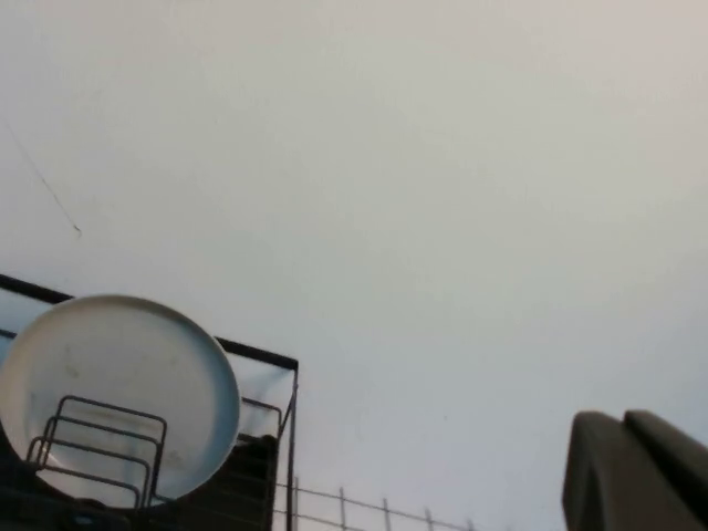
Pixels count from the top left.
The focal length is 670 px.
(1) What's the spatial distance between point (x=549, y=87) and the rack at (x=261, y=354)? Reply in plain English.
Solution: It comes to 387 millimetres.
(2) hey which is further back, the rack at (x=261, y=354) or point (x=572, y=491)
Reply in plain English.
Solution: The rack at (x=261, y=354) is further away.
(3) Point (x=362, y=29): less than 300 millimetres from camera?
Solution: No.
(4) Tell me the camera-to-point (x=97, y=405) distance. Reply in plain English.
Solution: 550 millimetres or so.
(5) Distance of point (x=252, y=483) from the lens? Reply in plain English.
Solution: 628 millimetres or so.
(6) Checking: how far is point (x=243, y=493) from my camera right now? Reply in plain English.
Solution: Close to 621 millimetres.
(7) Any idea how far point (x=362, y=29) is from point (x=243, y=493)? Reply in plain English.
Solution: They're about 444 millimetres apart.
